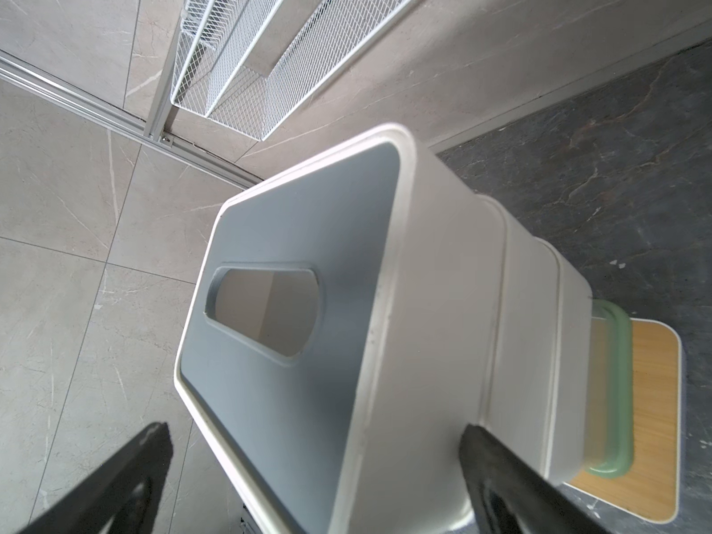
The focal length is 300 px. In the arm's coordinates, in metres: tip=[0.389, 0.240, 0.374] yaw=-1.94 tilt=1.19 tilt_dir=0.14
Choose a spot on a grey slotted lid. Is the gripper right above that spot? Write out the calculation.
Grey slotted lid: pixel (290, 370)
Spot straight below the gripper: (321, 438)
Error right in the picture ≈ -0.018 m
Error up in the picture ≈ 0.021 m
Picture right, in the arm's axes = (cos(yaw), sin(yaw)) = (cos(-1.94), sin(-1.94)) = (-0.361, -0.933)
Picture up, in the arm's axes = (-sin(yaw), cos(yaw)) = (0.933, -0.361)
Move = error right · picture right + error up · picture up = -0.018 · (-0.361, -0.933) + 0.021 · (0.933, -0.361) = (0.026, 0.009) m
Goal = tip + move = (0.389, 0.240) + (0.026, 0.009) = (0.415, 0.249) m
Length of the move = √(0.026² + 0.009²) = 0.028 m
Lined up (within 0.02 m)? 0.028 ≥ 0.02, so no
